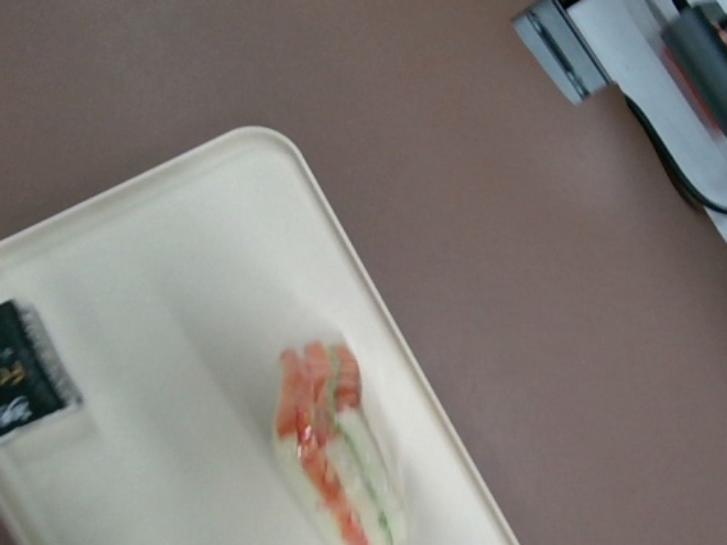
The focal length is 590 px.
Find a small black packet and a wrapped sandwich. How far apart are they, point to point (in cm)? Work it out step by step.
Small black packet: pixel (5, 373), depth ≈ 34.4 cm
Wrapped sandwich: pixel (338, 452), depth ≈ 36.0 cm
Difference in the image plane ≈ 20.1 cm
Depth difference = 36.0 − 34.4 = 1.6 cm
Distance = √(difference in the image plane² + depth difference²) = √(20.1² + 1.6²) = 20.2 cm
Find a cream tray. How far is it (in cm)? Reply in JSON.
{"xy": [172, 338], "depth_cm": 38.0}
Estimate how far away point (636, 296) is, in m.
0.430
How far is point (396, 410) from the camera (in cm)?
40.0
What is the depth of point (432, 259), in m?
0.410
